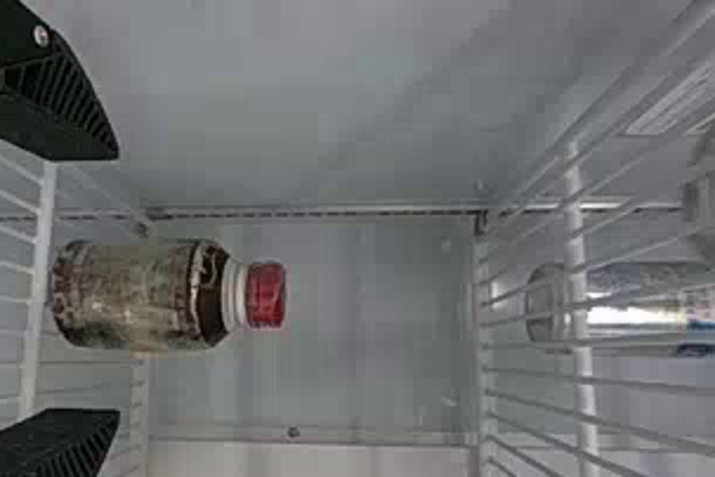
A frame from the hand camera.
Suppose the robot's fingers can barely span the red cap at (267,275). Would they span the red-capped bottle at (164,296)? no
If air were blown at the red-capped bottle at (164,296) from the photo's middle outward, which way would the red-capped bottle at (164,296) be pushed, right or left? left
